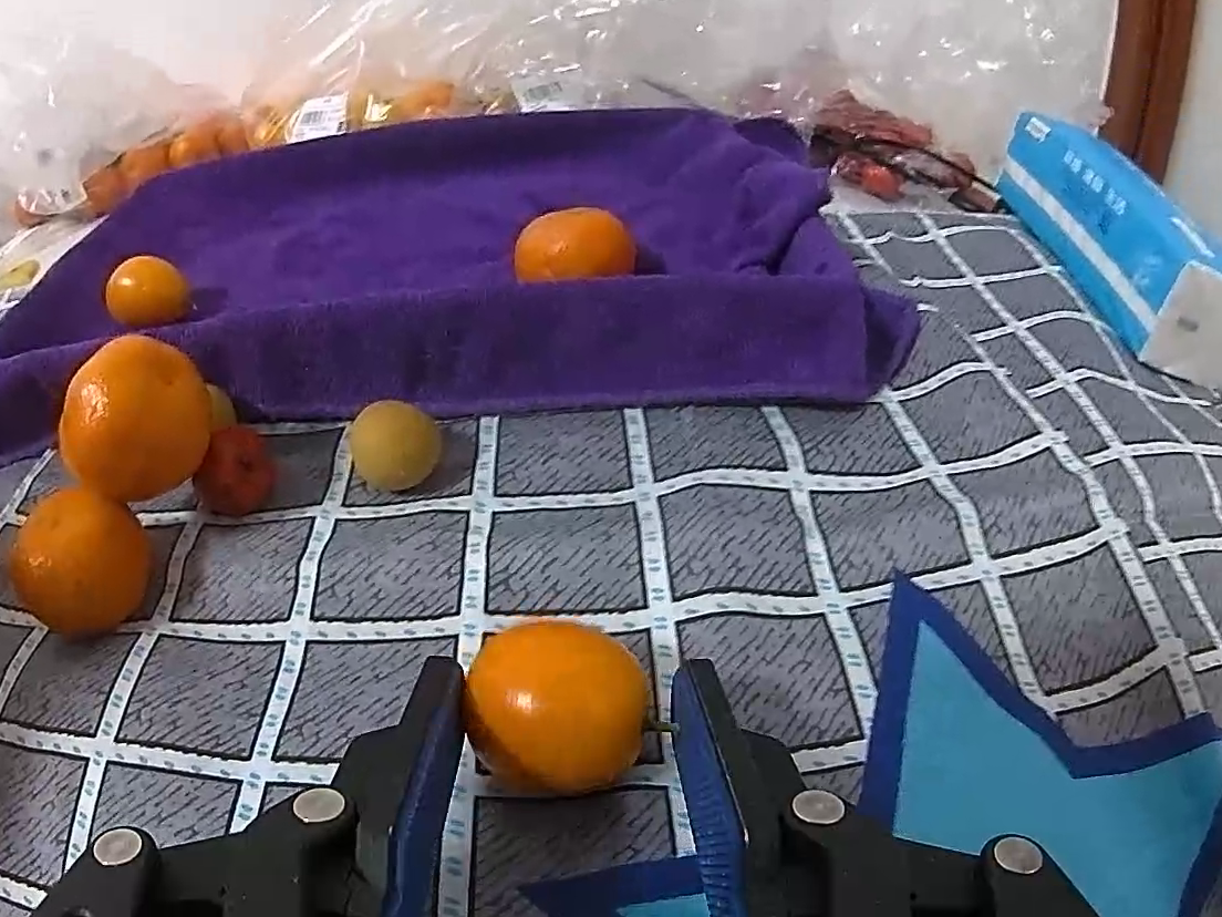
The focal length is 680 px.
How far off is the towel at pixel (349,267) from the yellow-green fruit at pixel (392,436)?

Approximately 13.5 cm.

Tell me the width of the yellow-green fruit at pixel (392,436) in the real world.

Approximately 2.4 cm.

How far does the camera sit from the blue tissue pack at pixel (1063,166)?

Approximately 23.7 cm.

